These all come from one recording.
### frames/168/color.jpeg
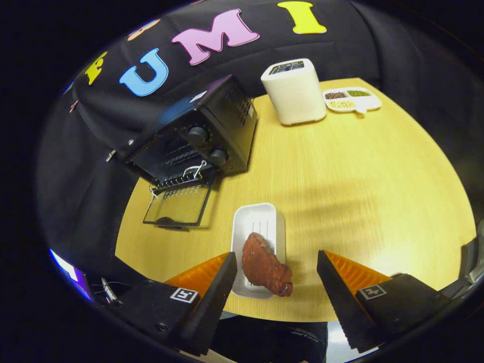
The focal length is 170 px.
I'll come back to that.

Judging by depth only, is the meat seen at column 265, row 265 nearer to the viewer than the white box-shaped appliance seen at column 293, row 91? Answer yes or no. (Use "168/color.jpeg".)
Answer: Yes.
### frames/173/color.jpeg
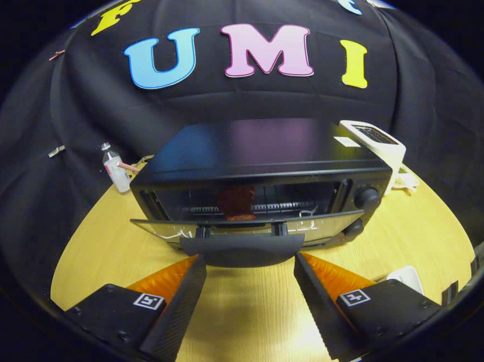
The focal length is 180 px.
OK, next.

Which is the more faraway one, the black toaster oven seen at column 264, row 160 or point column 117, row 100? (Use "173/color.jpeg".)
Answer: Point column 117, row 100.
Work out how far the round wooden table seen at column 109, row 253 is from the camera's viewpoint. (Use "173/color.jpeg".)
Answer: 302mm.
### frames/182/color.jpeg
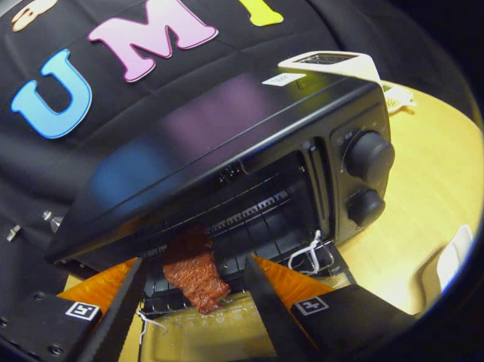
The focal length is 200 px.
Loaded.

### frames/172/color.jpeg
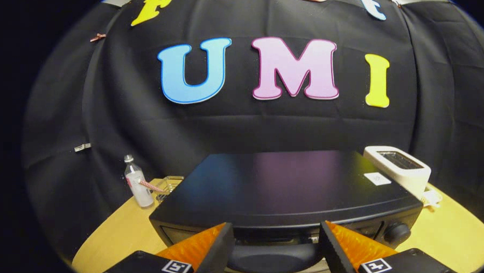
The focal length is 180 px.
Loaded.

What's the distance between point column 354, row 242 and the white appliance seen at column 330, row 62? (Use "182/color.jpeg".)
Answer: 303mm.
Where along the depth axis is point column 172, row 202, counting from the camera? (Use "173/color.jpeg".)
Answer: 276mm.
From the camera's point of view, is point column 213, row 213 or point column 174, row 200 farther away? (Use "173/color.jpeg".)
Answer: Point column 213, row 213.
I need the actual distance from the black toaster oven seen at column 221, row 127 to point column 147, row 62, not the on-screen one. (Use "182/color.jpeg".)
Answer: 566mm.
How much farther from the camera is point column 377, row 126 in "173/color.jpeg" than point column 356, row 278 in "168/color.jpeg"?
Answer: 655mm.
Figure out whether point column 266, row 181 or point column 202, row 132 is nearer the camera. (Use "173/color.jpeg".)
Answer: Point column 266, row 181.
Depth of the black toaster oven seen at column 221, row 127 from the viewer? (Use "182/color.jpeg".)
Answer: 136mm.
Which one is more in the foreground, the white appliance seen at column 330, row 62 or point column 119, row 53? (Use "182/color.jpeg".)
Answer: The white appliance seen at column 330, row 62.
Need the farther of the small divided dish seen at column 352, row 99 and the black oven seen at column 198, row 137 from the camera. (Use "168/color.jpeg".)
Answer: The small divided dish.
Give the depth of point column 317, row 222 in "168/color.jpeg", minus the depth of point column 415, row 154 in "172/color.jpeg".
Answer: -412mm.
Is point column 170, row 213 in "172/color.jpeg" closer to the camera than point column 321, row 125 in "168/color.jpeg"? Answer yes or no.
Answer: Yes.
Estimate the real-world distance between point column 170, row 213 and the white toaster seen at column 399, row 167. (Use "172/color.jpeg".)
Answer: 420mm.
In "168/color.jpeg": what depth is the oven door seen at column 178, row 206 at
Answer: 428mm.
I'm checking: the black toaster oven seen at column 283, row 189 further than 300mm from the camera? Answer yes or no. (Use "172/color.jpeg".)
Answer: No.
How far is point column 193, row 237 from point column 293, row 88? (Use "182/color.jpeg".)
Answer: 187mm.
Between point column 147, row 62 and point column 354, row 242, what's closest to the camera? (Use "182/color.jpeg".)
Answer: Point column 354, row 242.
